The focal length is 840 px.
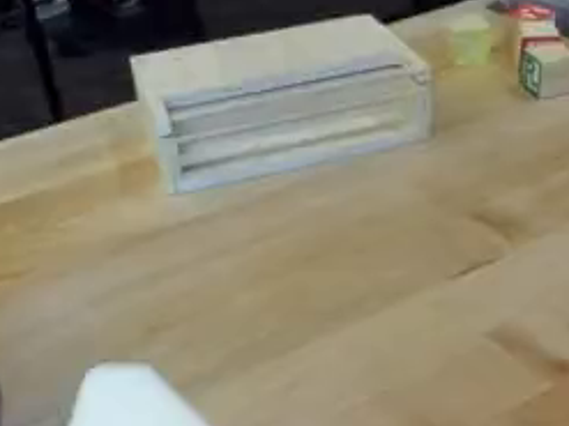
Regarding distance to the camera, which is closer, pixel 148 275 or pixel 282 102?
pixel 148 275

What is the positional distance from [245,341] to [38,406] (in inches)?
4.14

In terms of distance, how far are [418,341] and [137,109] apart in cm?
33.4

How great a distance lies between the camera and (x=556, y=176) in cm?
53.3

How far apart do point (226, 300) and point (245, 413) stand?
85mm

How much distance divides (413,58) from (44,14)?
298.8 cm

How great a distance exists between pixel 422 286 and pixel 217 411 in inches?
5.32

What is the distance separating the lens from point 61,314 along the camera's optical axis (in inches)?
17.96

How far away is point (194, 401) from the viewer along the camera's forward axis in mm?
395

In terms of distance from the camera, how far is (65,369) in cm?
42.1

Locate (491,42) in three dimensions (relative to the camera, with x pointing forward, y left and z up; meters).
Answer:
(0.698, -0.171, 0.140)

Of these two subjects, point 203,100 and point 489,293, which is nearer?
point 489,293

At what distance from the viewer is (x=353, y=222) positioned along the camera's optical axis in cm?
50.8

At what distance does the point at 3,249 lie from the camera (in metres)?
0.513

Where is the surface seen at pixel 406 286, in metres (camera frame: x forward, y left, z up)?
(0.454, -0.067, -0.040)

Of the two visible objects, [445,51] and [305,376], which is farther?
[445,51]

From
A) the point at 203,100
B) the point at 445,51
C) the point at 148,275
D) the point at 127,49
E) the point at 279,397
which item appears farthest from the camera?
the point at 127,49

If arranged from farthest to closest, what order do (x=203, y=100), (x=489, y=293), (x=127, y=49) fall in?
1. (x=127, y=49)
2. (x=203, y=100)
3. (x=489, y=293)

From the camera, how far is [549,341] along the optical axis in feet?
1.346

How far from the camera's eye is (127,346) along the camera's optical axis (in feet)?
1.413

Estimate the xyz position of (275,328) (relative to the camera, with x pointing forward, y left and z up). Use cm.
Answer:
(43.4, 0.5, -6.0)

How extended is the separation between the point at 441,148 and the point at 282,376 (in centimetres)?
23.6

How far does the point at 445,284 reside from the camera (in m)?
0.454
